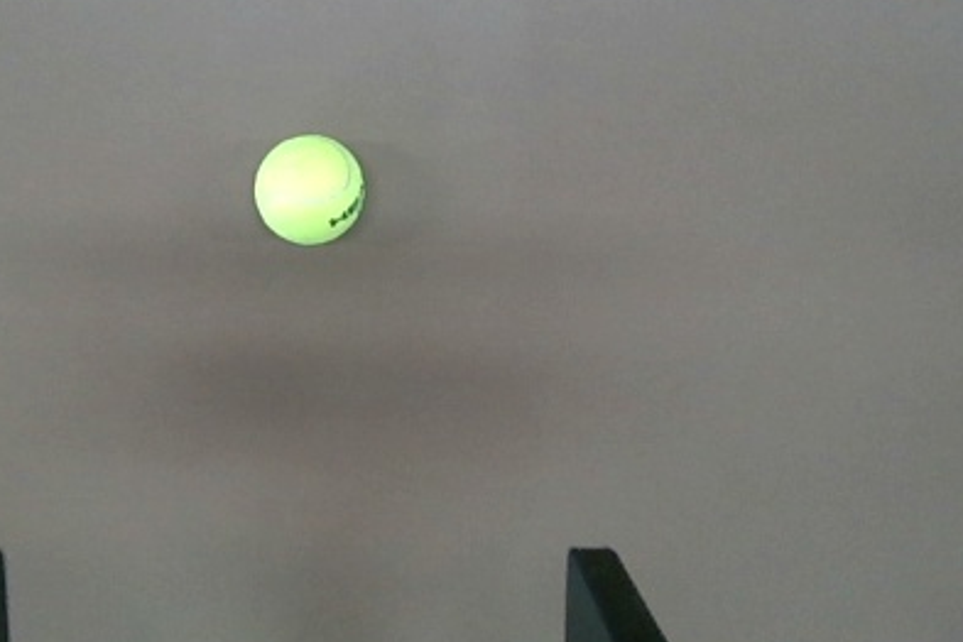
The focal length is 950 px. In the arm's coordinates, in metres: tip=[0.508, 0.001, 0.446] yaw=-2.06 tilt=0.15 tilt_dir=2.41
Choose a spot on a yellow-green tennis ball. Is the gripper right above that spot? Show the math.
Yellow-green tennis ball: at (307, 180)
Spot straight below the gripper: (359, 141)
Error right in the image ≈ -0.028 m
Error up in the image ≈ -0.013 m
Image right, in the arm's axes = (cos(yaw), sin(yaw)) = (cos(-2.06), sin(-2.06)) = (-0.470, -0.883)
Image up, in the arm's axes = (-sin(yaw), cos(yaw)) = (0.883, -0.470)
Move = error right · image right + error up · image up = -0.028 · (-0.470, -0.883) + (-0.013) · (0.883, -0.470) = (0.002, 0.031) m
Target = tip + move = (0.508, 0.001) + (0.002, 0.031) = (0.510, 0.032) m
Distance to move = √(0.002² + 0.031²) = 0.031 m
Lined up (within 0.02 m)? 0.031 ≥ 0.02, so no
